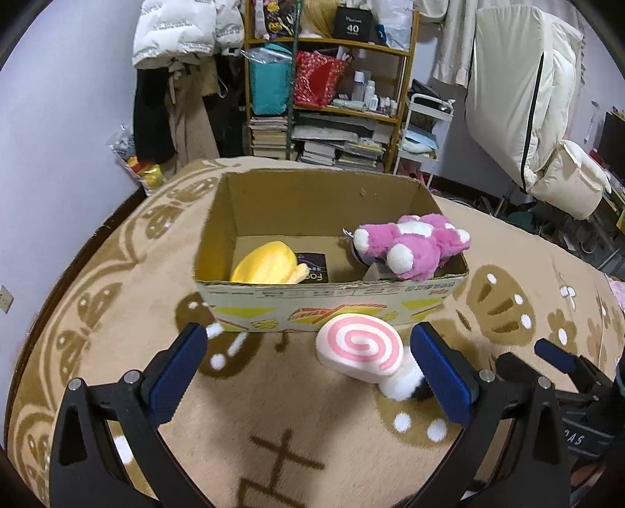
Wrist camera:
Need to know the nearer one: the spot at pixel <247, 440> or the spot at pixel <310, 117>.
spot at pixel <247, 440>
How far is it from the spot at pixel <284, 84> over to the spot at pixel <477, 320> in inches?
39.8
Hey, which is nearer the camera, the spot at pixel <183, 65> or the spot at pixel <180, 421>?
spot at pixel <180, 421>
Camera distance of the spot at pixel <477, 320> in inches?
10.8
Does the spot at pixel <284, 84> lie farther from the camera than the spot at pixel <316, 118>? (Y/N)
N.
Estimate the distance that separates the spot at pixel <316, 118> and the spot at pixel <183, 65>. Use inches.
25.9
